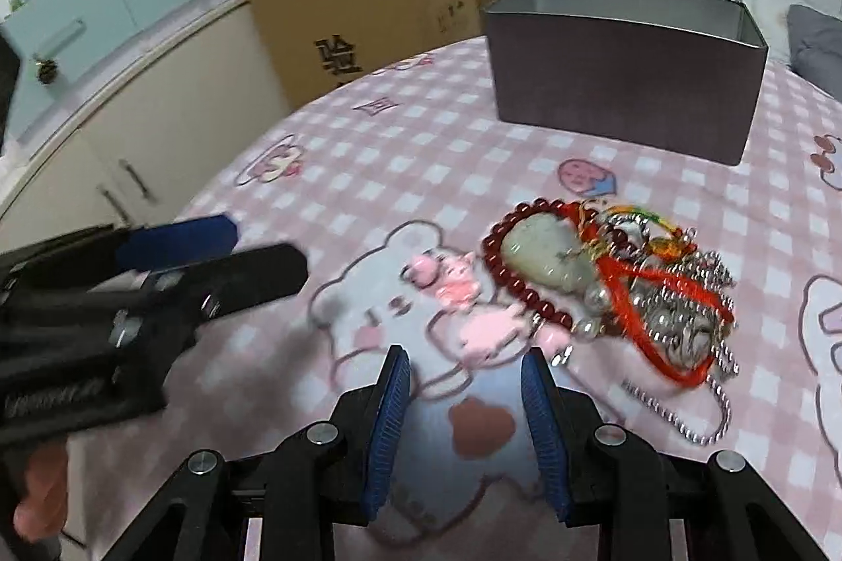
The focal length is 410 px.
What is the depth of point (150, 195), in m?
0.662
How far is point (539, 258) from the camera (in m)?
0.152
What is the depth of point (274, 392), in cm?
13.7
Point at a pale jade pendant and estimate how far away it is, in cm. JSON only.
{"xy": [542, 248], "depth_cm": 15.5}
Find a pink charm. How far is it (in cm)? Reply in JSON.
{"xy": [488, 332], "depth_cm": 14.1}
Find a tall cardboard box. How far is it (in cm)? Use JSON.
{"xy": [351, 3], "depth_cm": 68.6}
